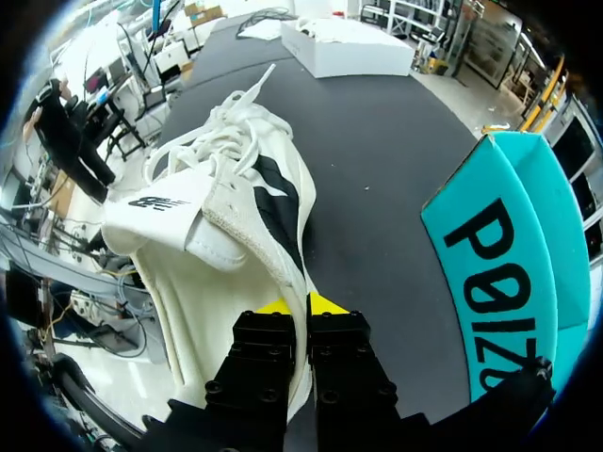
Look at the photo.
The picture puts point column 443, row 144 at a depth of 11.7 inches.
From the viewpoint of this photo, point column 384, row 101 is 13.6 inches away.
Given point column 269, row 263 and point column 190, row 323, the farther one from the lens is point column 190, row 323.
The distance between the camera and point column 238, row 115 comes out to 6.0 inches.
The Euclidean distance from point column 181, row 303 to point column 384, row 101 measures 18.9 inches.
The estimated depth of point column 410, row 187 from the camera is 10.3 inches.
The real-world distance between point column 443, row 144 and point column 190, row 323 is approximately 18.4 inches.
